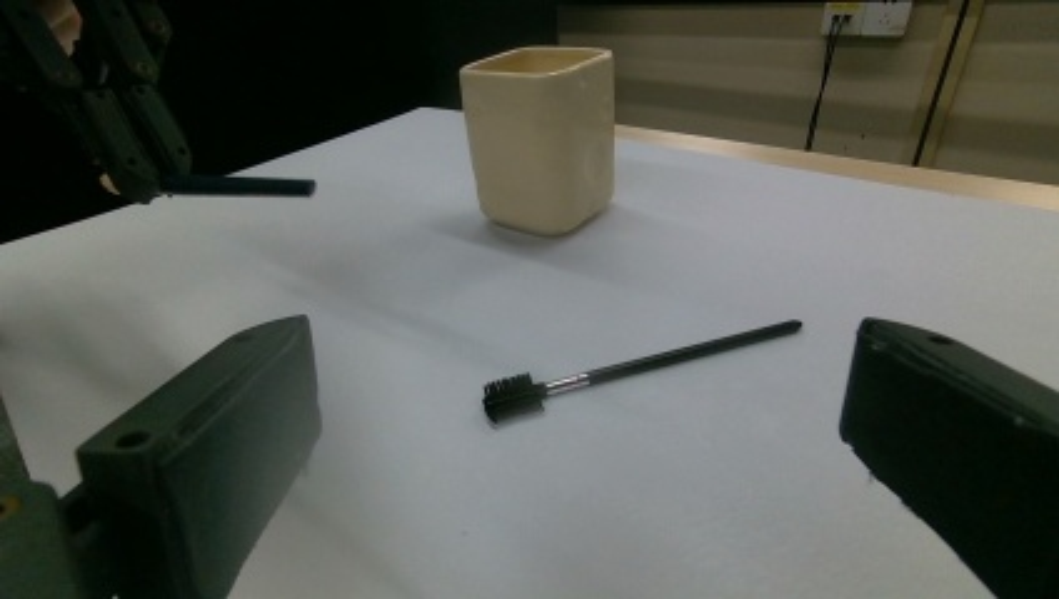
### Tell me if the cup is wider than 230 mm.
no

